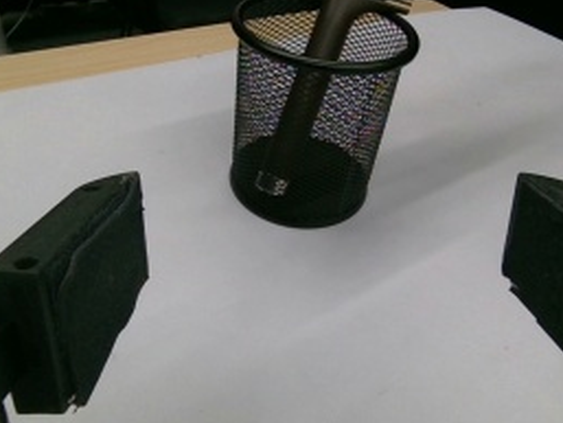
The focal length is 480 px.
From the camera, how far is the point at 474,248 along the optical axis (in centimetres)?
26.4

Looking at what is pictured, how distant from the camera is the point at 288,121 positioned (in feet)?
0.725

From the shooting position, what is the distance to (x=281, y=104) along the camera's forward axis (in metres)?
0.216

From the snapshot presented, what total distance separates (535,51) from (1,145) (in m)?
0.493

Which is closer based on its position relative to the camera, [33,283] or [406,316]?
[33,283]

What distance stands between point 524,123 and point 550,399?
23.9 centimetres

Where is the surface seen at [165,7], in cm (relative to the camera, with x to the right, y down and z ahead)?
(-24.5, -43.3, 100.3)

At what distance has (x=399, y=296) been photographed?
234mm

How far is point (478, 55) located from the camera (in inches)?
18.02

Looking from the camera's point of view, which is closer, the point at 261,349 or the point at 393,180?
the point at 261,349

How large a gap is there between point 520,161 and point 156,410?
28.7 centimetres

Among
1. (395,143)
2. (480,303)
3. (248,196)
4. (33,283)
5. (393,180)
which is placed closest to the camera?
(33,283)

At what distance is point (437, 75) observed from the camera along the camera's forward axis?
41.6 centimetres

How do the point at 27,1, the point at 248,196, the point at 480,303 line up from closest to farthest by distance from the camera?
the point at 480,303, the point at 248,196, the point at 27,1

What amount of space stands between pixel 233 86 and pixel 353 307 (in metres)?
0.212

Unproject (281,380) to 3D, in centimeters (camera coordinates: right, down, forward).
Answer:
(0.0, 6.9, 19.7)

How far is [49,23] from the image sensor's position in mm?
1813

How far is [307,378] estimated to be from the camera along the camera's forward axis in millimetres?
199

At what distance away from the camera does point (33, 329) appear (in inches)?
2.76

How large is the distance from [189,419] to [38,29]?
1.957 metres

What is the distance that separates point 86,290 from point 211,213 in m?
0.186

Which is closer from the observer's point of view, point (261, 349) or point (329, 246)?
point (261, 349)

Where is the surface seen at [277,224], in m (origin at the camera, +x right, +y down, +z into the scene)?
(-0.002, 0.007, 0.263)
